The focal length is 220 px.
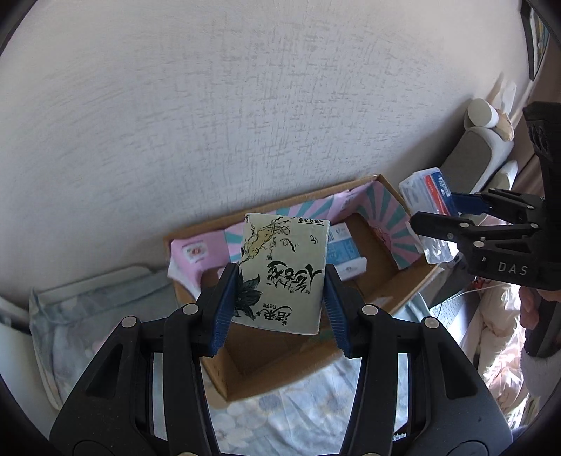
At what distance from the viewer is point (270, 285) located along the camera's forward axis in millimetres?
103

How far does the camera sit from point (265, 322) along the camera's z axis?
98 mm

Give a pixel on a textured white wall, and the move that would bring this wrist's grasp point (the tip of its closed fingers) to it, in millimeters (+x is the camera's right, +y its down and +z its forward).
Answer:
[245, 105], offset (-29, -127, 30)

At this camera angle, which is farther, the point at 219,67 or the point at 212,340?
the point at 219,67

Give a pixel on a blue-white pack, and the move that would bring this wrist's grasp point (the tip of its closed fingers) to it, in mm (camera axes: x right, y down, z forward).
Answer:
(342, 252), offset (91, 17, 184)

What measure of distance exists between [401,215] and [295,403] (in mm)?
316

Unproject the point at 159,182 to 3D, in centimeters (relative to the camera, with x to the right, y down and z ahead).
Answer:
(-11.6, -3.4, 18.0)

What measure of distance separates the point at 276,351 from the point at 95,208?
0.877 ft

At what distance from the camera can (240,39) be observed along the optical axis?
11.2 cm

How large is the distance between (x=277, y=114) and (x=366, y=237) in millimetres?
265

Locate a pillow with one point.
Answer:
[69,305]

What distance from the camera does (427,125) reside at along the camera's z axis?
11.55 inches

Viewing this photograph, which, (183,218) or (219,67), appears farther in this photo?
(183,218)

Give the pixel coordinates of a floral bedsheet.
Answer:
[301, 417]

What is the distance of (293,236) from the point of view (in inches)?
4.38

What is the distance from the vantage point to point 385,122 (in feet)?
0.812

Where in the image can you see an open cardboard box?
[273,372]

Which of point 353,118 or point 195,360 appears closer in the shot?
point 195,360

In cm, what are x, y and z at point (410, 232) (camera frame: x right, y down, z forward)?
(19.7, 2.2, 29.3)

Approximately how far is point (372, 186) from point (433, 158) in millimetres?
233

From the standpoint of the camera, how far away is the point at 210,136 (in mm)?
170

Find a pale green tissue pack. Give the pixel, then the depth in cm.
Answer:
(284, 273), 10.5 cm

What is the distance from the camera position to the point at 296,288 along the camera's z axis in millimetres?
102
